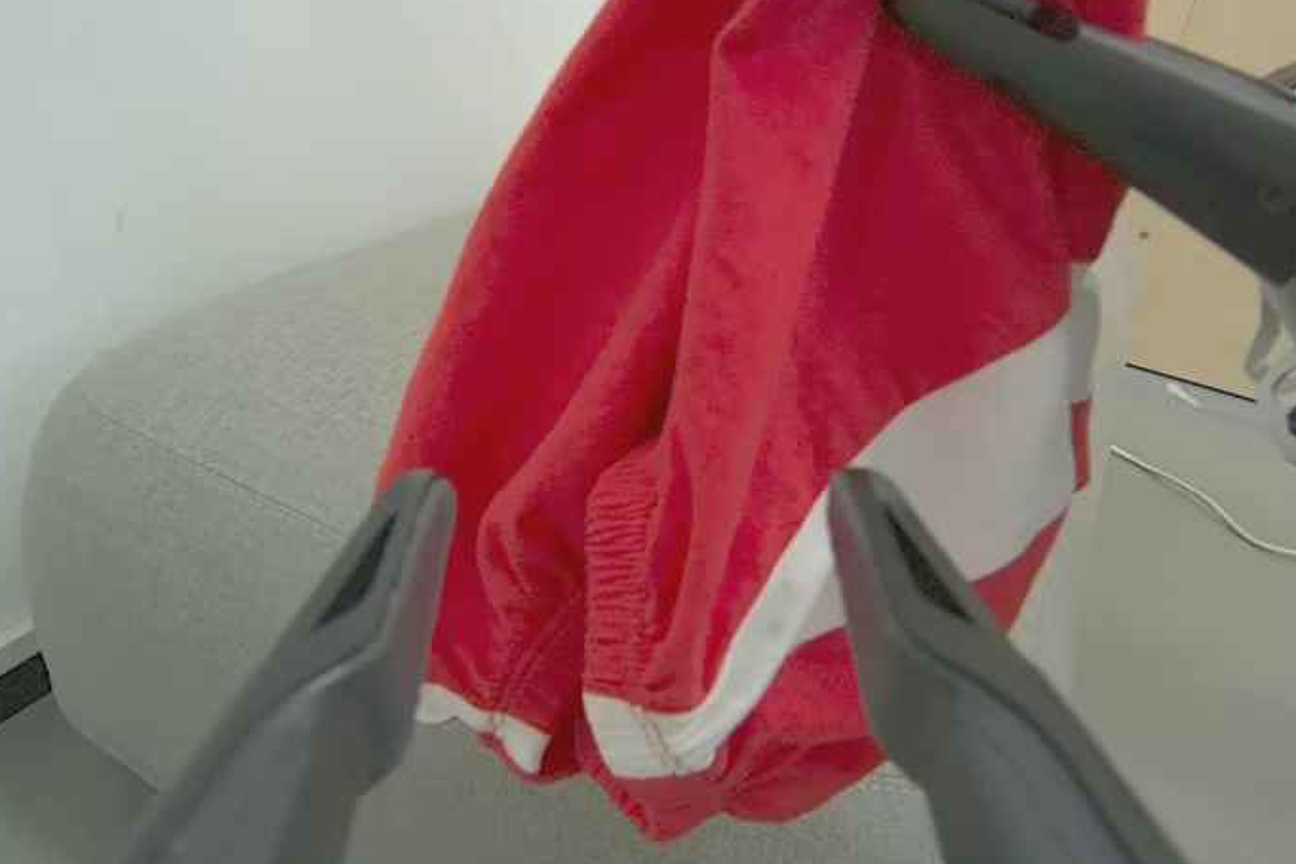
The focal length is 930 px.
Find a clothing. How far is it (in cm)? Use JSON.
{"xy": [771, 301], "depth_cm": 15.4}
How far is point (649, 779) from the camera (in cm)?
19.1
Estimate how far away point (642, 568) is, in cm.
17.2
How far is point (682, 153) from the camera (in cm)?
17.1
